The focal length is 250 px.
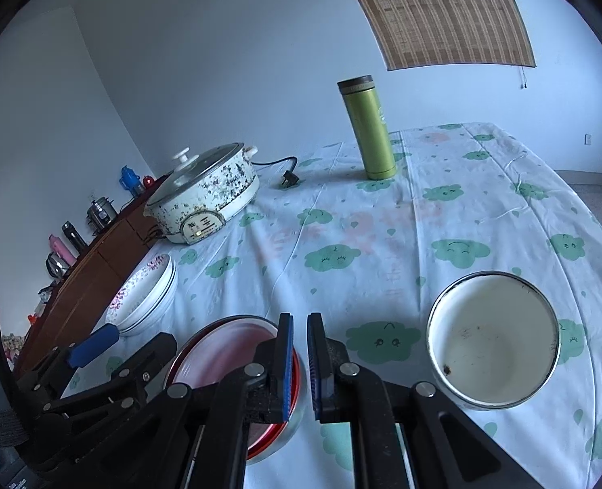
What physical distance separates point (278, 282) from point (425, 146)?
1.422 ft

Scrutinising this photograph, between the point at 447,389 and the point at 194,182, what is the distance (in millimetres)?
487

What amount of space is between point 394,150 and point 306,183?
216 millimetres

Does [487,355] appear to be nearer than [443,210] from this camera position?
Yes

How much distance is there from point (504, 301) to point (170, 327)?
1.343 ft

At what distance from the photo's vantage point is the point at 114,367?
28.8cm

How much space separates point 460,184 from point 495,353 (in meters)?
0.272

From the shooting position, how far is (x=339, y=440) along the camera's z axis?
0.469ft

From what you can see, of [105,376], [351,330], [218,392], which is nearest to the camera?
[218,392]

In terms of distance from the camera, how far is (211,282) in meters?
0.367

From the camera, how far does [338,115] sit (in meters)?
1.586

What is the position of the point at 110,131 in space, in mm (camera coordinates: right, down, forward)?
(-2060, -1271, 1901)

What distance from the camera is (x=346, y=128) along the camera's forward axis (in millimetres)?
1637

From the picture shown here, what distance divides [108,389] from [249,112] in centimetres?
201.4

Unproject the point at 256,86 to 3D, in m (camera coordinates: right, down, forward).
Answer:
(-0.321, -1.191, 1.568)

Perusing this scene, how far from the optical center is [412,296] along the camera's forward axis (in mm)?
222

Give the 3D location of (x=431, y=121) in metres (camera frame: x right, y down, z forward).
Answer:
(0.898, -0.861, 1.395)

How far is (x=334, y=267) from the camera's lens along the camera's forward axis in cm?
29.5

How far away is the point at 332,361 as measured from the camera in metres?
0.086

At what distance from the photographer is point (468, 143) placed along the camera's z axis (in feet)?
1.378

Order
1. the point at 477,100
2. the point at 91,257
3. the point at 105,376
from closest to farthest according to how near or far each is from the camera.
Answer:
the point at 105,376 → the point at 477,100 → the point at 91,257

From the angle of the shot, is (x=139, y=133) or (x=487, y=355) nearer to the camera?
(x=487, y=355)

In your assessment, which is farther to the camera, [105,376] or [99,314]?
[99,314]
